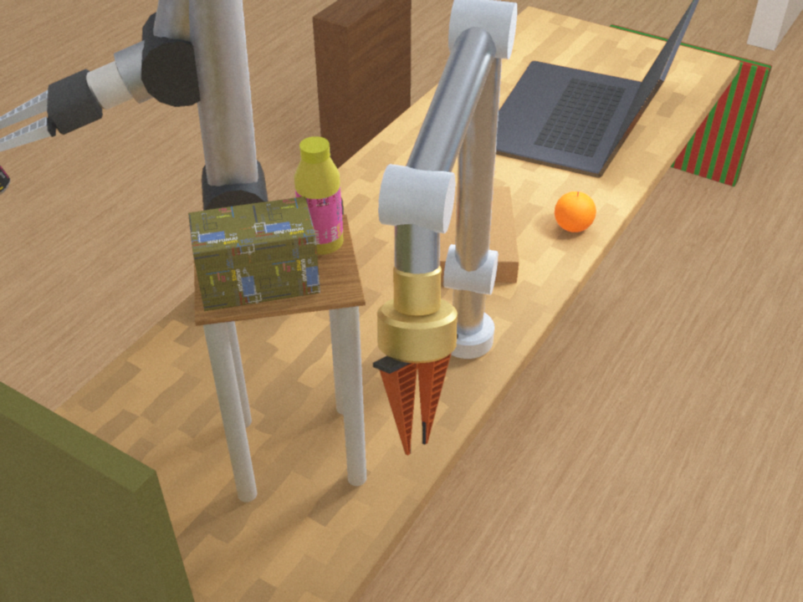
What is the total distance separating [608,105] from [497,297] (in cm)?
60.0

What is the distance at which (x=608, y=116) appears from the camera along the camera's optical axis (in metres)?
1.790

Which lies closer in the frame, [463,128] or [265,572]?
[463,128]

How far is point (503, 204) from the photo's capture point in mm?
1533

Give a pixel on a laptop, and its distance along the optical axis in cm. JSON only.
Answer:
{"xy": [579, 111], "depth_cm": 180.3}

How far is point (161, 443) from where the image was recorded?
122.4 cm

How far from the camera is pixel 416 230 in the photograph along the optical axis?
90.0 cm

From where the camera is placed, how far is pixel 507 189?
5.131ft

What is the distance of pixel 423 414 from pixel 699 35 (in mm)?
3300

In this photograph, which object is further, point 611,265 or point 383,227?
point 611,265

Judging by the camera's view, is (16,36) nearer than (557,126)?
No

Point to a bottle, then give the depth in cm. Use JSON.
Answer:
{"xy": [320, 192], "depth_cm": 95.6}

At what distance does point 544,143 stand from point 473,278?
22.67 inches

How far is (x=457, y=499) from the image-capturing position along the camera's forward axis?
2.156 metres

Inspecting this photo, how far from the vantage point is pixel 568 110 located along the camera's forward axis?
5.924ft

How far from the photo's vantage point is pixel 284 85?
11.630 ft

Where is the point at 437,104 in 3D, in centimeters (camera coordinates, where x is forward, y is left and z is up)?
(93.6, -3.7, 19.8)

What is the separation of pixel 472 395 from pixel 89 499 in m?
0.710

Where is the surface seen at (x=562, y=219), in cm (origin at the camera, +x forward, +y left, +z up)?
(151.9, -26.3, 13.3)
